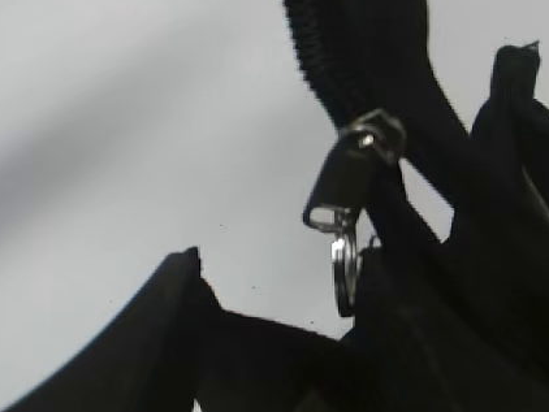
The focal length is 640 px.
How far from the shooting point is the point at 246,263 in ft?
1.090

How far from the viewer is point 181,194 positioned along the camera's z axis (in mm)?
356

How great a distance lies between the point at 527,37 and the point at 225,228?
0.643ft

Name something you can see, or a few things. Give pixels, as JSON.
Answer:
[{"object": "zipper", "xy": [315, 24]}]

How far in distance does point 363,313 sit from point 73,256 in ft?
0.908

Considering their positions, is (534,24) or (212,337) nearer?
(212,337)

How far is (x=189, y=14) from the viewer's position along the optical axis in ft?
1.330

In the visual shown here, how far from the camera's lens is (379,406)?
0.103 meters

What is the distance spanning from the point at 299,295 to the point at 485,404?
9.76 inches

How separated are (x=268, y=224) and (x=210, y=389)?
20.8cm

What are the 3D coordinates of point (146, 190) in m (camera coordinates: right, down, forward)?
(-0.072, -0.009, 0.363)

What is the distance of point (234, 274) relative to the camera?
33.1 cm

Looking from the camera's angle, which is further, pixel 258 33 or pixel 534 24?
pixel 258 33

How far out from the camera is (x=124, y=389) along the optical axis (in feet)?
0.251

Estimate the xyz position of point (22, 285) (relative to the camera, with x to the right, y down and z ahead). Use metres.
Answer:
(-0.138, 0.043, 0.357)

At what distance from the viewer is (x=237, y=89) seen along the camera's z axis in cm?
37.5

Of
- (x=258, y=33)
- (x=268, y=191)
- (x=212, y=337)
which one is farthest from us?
(x=258, y=33)

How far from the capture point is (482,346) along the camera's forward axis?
86mm
